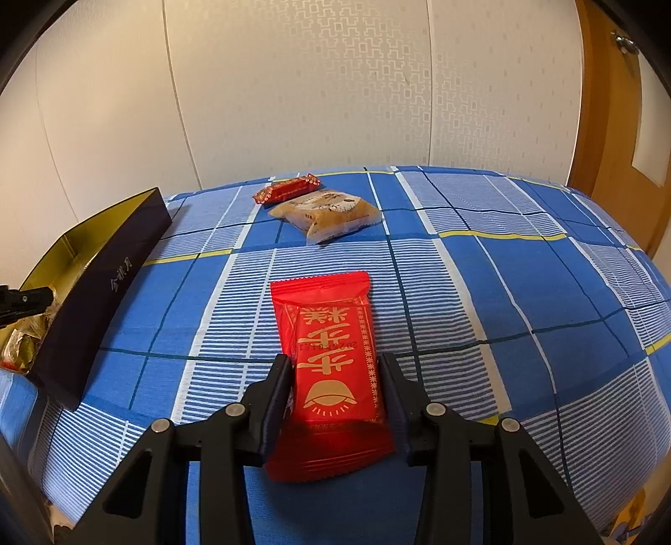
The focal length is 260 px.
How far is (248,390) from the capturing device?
0.09 metres

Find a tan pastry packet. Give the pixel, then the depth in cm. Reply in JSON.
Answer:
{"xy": [327, 212], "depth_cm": 19.6}

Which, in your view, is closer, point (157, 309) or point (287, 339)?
point (287, 339)

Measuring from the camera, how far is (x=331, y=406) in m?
0.10

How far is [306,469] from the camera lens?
91 mm

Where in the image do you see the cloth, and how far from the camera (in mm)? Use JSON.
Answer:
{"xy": [503, 294], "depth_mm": 151}

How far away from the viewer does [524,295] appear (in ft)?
0.48

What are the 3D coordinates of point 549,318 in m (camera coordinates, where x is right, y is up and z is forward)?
(0.147, -0.017, 0.130)

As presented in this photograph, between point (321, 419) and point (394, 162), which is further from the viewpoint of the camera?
point (394, 162)

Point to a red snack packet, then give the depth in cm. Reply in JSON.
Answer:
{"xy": [331, 348], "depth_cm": 11.7}

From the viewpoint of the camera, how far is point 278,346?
0.467 feet

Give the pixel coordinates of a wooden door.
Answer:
[617,126]

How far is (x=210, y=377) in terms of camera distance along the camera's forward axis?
13.0cm

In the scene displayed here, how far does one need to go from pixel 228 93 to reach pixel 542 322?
456 mm

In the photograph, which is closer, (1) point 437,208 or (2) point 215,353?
(2) point 215,353

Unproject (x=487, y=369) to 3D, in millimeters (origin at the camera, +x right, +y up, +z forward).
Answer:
(83, -41, 117)

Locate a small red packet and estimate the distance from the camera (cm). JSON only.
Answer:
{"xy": [287, 189], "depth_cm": 27.1}

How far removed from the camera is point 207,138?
32.1 cm

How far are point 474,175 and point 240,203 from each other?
0.32 m

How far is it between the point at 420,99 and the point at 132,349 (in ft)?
1.50

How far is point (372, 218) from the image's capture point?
0.21 m

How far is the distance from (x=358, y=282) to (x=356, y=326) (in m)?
0.04
